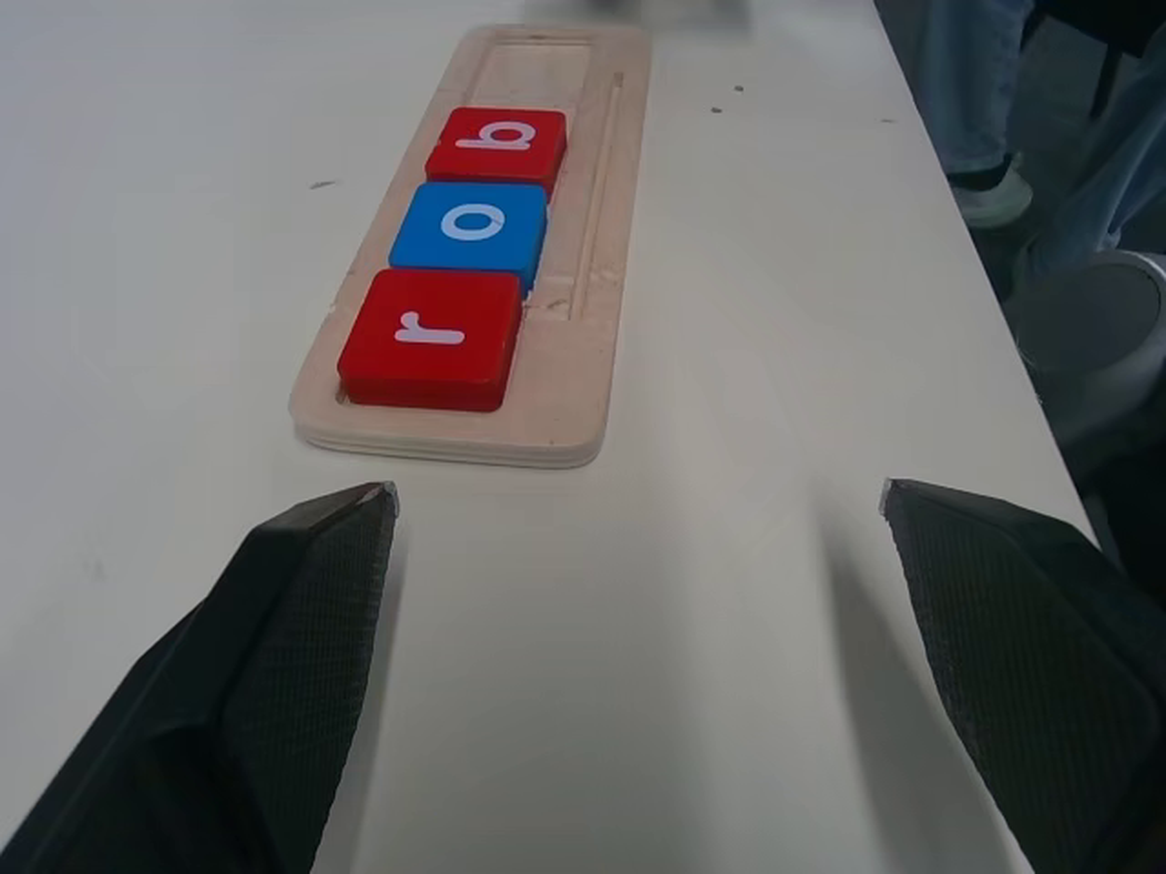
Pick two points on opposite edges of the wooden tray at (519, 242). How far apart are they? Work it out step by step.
True span ≈ 6.0 cm
Edge pixels: (373, 224), (626, 256)
Apparent span = √((626 − 373)² + (256 − 224)²) = 255 px
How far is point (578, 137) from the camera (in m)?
0.192
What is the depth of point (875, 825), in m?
0.097
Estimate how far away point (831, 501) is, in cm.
12.8
